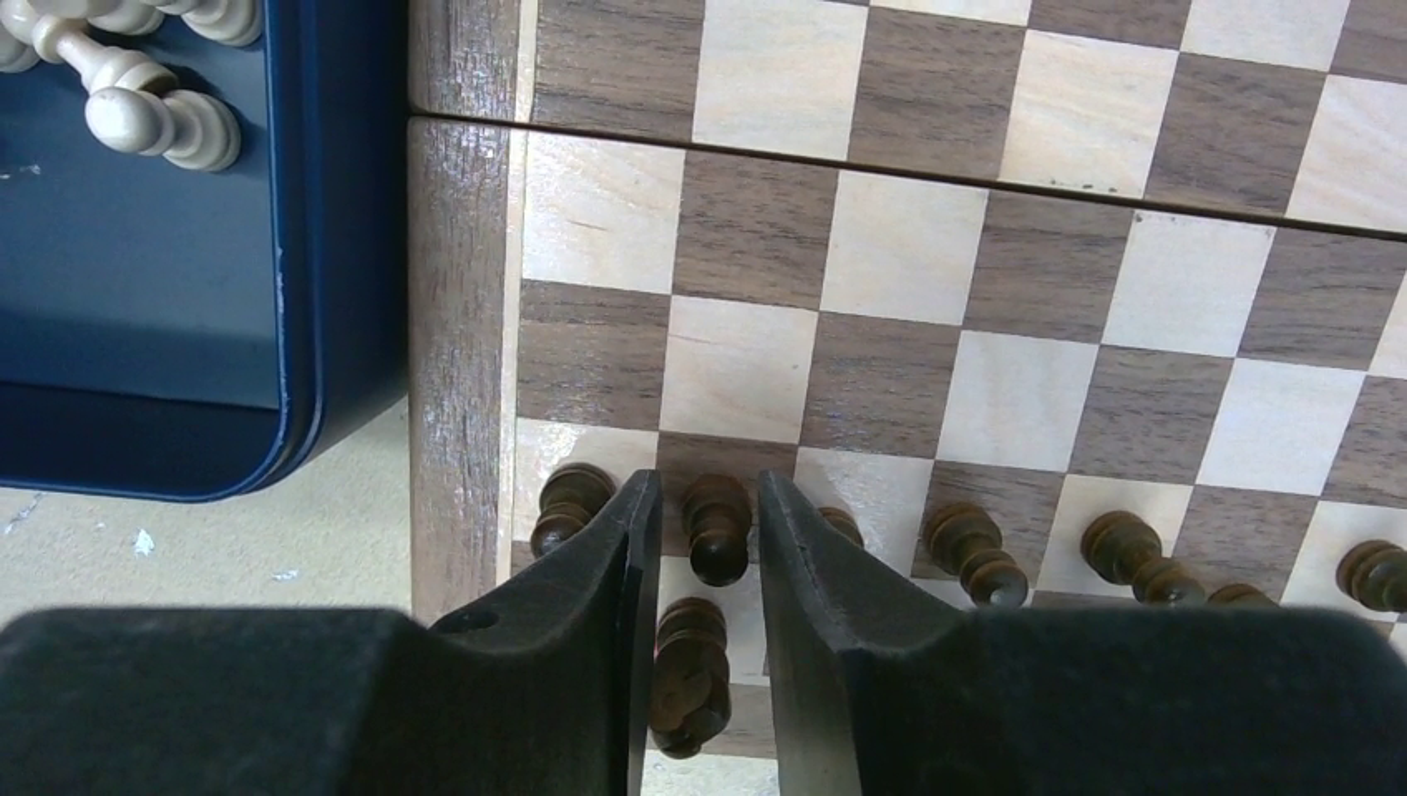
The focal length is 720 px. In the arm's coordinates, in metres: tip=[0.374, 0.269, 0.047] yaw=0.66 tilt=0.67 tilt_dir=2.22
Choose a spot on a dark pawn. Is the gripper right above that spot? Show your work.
Dark pawn: pixel (959, 531)
Where the gripper would land: (709, 470)
Offset right in the image ~ 0.054 m
Offset up in the image ~ -0.013 m
Image right, in the arm's axes = (cos(yaw), sin(yaw)) = (cos(0.66), sin(0.66)) = (0.790, 0.613)
Image up, in the arm's axes = (-sin(yaw), cos(yaw)) = (-0.613, 0.790)
Move = offset right * image right + offset up * image up = 0.054 * (0.790, 0.613) + (-0.013) * (-0.613, 0.790) = (0.051, 0.023) m
Target = tip + move = (0.374, 0.269) + (0.051, 0.023) = (0.425, 0.292) m
Distance to move = sqrt(0.051**2 + 0.023**2) = 0.056 m
Lined up (within 0.02 m)? 0.056 >= 0.02, so no
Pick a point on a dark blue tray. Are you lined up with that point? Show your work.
Dark blue tray: pixel (203, 289)
Where the gripper would land: (709, 470)
Offset right in the image ~ -0.119 m
Offset up in the image ~ 0.039 m
Image right, in the arm's axes = (cos(yaw), sin(yaw)) = (cos(0.66), sin(0.66)) = (0.790, 0.613)
Image up, in the arm's axes = (-sin(yaw), cos(yaw)) = (-0.613, 0.790)
Move = offset right * image right + offset up * image up = -0.119 * (0.790, 0.613) + 0.039 * (-0.613, 0.790) = (-0.118, -0.042) m
Target = tip + move = (0.374, 0.269) + (-0.118, -0.042) = (0.256, 0.227) m
Distance to move = sqrt((-0.118)**2 + (-0.042)**2) = 0.125 m
Lined up (within 0.02 m)? 0.125 >= 0.02, so no
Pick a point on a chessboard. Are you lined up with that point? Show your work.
Chessboard: pixel (1175, 103)
Where the gripper would land: (709, 470)
Offset right in the image ~ 0.092 m
Offset up in the image ~ 0.076 m
Image right, in the arm's axes = (cos(yaw), sin(yaw)) = (cos(0.66), sin(0.66)) = (0.790, 0.613)
Image up, in the arm's axes = (-sin(yaw), cos(yaw)) = (-0.613, 0.790)
Move = offset right * image right + offset up * image up = 0.092 * (0.790, 0.613) + 0.076 * (-0.613, 0.790) = (0.026, 0.116) m
Target = tip + move = (0.374, 0.269) + (0.026, 0.116) = (0.400, 0.385) m
Distance to move = sqrt(0.026**2 + 0.116**2) = 0.119 m
Lined up (within 0.02 m)? 0.119 >= 0.02, so no
